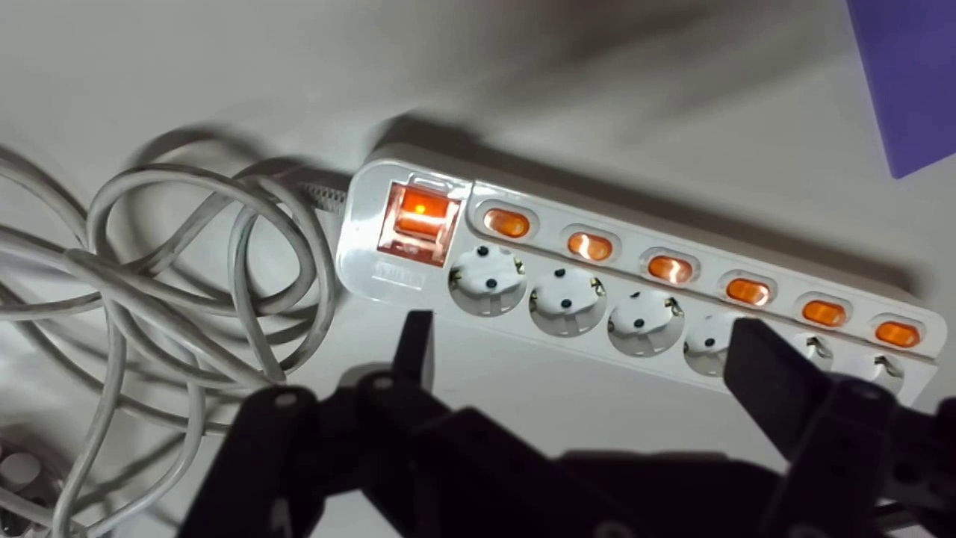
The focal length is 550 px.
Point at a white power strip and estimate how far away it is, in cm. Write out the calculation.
Location: (493, 249)
Edges: (620, 366), (659, 221)
Span in the image = √((659 - 620)² + (366 - 221)²) = 150 px
True span ≈ 7.9 cm
Distance from the camera = focal length × true span / span in the image = 550 × 7.9 / 150 = 29.0 cm
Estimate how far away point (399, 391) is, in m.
0.112
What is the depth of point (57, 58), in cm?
26.3
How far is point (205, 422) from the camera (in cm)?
34.9
